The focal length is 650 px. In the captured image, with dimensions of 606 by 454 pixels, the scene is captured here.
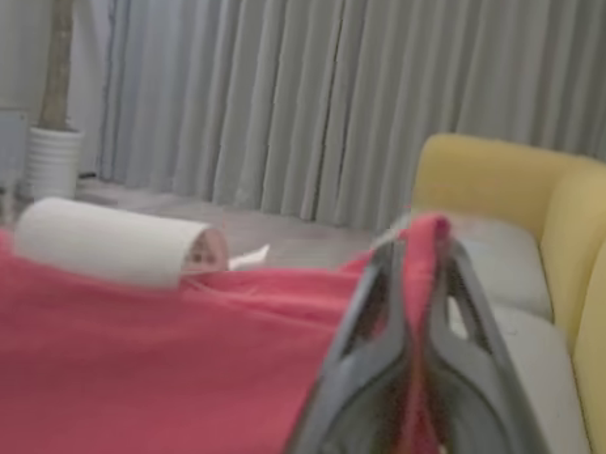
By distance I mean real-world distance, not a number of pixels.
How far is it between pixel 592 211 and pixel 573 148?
1941 millimetres

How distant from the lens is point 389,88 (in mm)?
3555

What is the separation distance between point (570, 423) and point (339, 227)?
2823 mm

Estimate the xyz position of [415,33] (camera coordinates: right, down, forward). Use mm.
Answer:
(615, -1065, 3462)

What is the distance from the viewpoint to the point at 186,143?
13.101 feet

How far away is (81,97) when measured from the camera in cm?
380.6

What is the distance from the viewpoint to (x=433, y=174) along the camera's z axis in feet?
9.402

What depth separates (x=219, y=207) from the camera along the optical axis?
12.617ft

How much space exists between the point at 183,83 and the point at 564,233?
107.47 inches

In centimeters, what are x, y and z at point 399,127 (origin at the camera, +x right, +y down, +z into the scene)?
(54.3, -55.9, 356.7)

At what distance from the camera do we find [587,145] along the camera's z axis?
10.673 ft

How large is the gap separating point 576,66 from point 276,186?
181.6 centimetres

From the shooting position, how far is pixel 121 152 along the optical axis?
412.2cm

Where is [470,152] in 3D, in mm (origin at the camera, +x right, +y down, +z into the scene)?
(738, -330, 2768)

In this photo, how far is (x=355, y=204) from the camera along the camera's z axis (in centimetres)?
371.3

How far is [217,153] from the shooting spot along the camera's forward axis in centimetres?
394.0
